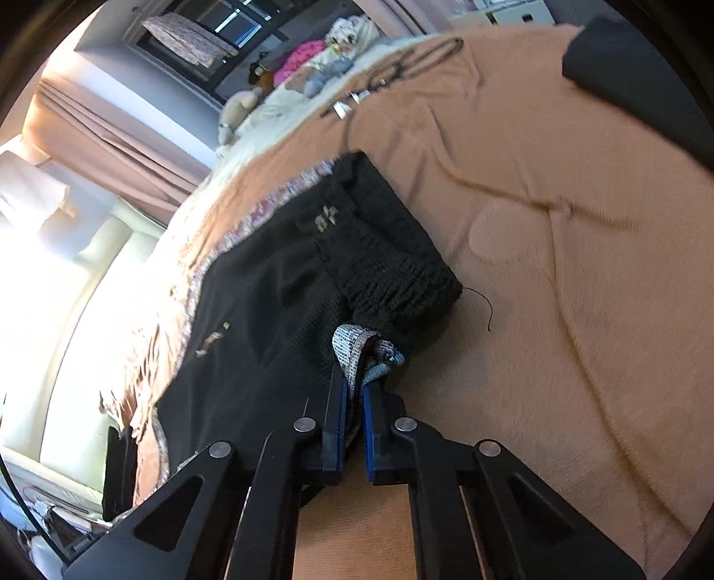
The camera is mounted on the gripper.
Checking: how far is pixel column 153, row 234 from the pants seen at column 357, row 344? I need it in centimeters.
159.2
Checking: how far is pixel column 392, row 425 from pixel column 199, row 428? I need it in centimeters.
17.9
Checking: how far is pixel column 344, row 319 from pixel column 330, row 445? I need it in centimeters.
7.7
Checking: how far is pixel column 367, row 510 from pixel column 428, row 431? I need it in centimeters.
7.3
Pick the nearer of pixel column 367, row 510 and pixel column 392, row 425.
pixel column 392, row 425
